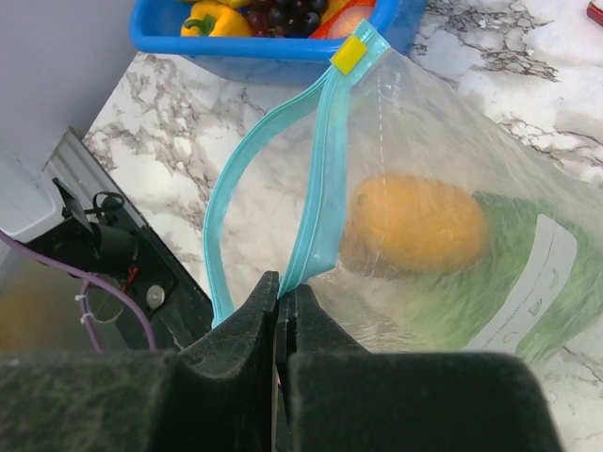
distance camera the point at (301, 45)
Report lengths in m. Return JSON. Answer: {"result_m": 0.32}
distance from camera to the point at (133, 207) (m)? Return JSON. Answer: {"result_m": 0.58}
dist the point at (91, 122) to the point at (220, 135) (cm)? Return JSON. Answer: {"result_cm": 34}
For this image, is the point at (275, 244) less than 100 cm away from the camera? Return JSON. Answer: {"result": true}
